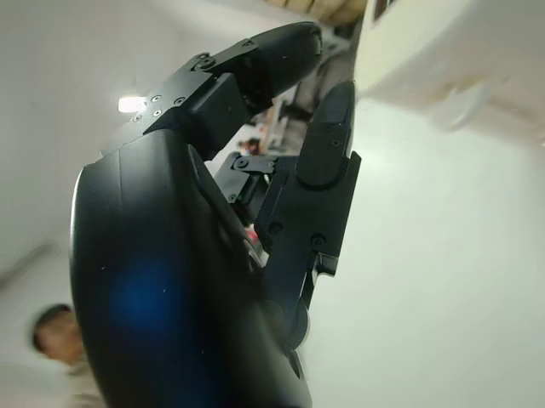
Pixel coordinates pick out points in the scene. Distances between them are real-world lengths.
How far do you reckon pixel (336, 295) is from pixel (468, 181)?

Somewhere around 35.5 cm.

What's the depth to pixel (488, 279)?

About 22.7 cm from the camera.

What's the distance to pixel (363, 348) from the camera position?

Roughly 40.0 cm.

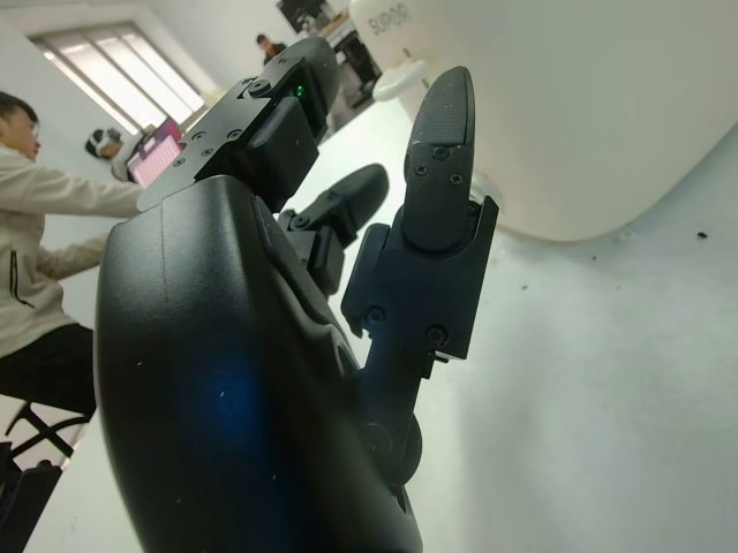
How far do you reckon pixel (627, 173) is from pixel (619, 388)?

Somewhere around 9.0 cm.

What's the depth to pixel (586, 260)?

About 16.8 cm from the camera.

What's the distance to pixel (625, 362) from the camera position?

Roughly 13.1 cm.

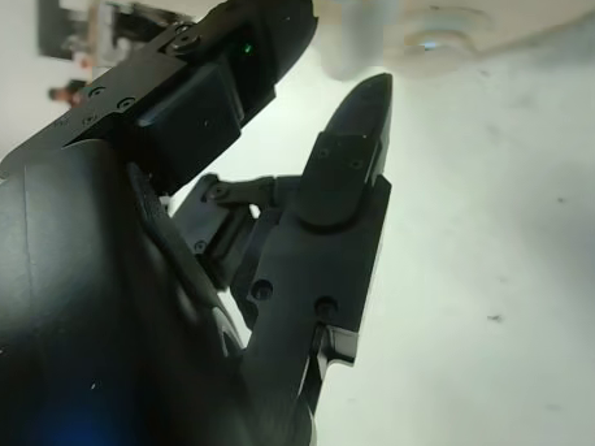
How far do you reckon pixel (396, 267) is from pixel (430, 323)?

Somewhere around 3.8 cm.

What's the depth to pixel (577, 150)?

About 17.1 cm from the camera.

What's the distance to pixel (537, 294) from the camera position?

Roughly 18.1 cm.

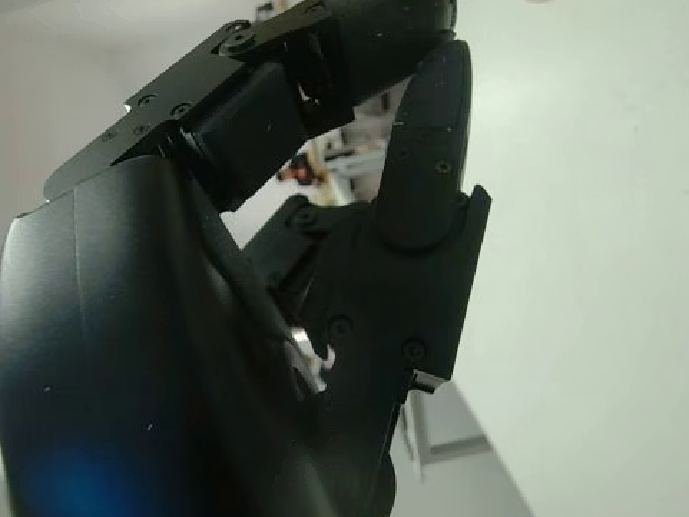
How far do you reckon pixel (609, 317) is from pixel (520, 242)?

Somewhere around 12.8 cm.

What's the depth to pixel (520, 242)?

About 44.9 cm from the camera.

What's the distance to pixel (467, 13) from the camera position?

Roughly 44.3 cm.

